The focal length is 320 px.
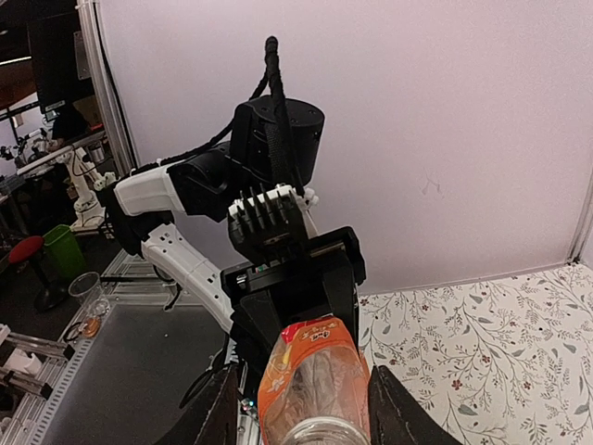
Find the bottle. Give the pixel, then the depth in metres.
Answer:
(310,372), 0.124 metres

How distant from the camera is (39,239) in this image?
1864 millimetres

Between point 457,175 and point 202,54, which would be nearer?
point 202,54

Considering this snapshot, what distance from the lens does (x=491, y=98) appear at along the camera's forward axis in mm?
465

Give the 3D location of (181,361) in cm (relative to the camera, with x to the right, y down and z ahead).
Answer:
(-22.0, 26.3, 52.7)

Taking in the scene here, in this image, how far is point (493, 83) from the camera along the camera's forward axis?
451 mm

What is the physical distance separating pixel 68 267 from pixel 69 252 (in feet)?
0.410

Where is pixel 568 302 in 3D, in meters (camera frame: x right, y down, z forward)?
(0.569, 0.171, 0.477)

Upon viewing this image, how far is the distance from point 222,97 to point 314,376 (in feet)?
1.616

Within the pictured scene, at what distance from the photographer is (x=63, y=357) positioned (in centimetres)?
52.3

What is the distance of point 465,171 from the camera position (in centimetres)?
54.0

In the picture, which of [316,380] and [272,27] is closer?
[316,380]

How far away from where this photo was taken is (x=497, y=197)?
561 millimetres

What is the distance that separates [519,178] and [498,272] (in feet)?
0.799

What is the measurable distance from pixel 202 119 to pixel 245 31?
0.559ft

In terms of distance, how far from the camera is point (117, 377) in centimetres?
49.2

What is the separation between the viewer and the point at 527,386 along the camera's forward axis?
0.367 meters

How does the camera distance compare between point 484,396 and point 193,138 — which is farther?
point 193,138
